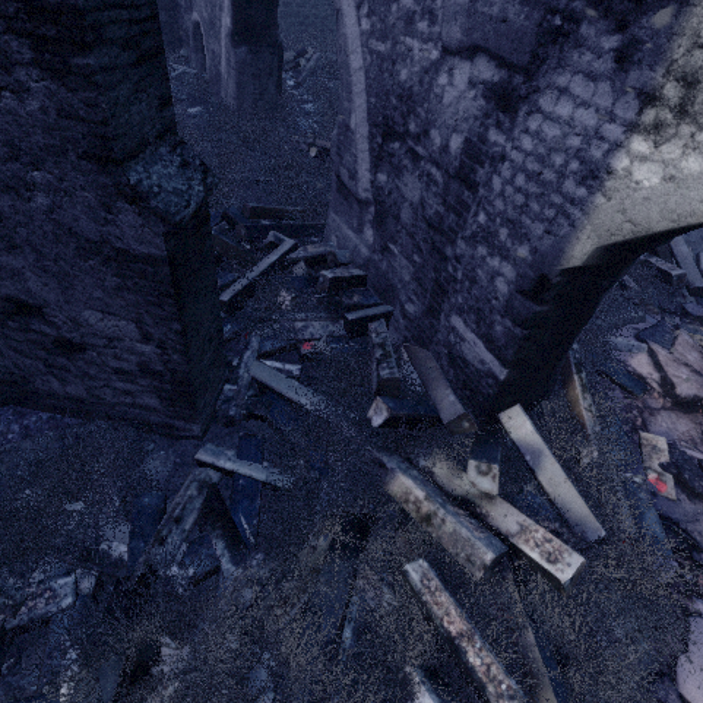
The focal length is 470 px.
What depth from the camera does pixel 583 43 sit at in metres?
2.39

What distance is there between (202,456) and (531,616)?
255 centimetres

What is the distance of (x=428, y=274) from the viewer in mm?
4305

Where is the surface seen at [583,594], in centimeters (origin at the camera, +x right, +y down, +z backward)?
(152, 157, -323)

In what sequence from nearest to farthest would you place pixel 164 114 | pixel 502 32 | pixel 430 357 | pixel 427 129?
pixel 164 114 < pixel 502 32 < pixel 427 129 < pixel 430 357

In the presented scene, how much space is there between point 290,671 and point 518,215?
312 cm

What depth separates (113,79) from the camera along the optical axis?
2.12m

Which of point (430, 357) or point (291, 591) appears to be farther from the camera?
point (430, 357)

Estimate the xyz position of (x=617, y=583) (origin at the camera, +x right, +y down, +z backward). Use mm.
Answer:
(1842, 1586, -3410)

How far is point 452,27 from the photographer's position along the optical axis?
3139 mm

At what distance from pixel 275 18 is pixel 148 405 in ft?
24.6

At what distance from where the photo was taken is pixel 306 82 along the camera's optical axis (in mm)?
11658

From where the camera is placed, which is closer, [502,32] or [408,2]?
[502,32]

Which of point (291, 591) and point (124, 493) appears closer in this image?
point (291, 591)

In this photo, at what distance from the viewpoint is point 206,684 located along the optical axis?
2761 mm

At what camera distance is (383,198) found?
15.2 feet

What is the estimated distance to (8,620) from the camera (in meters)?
2.92

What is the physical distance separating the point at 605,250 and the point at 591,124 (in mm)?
727

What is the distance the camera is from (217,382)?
4.06m

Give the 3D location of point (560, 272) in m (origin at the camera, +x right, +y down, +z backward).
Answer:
(1.35, -0.52, -2.99)

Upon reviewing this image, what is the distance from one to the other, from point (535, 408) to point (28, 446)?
4.16 meters

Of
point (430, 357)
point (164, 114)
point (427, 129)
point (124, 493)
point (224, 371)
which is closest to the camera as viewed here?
point (164, 114)

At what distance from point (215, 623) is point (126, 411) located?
5.83 feet
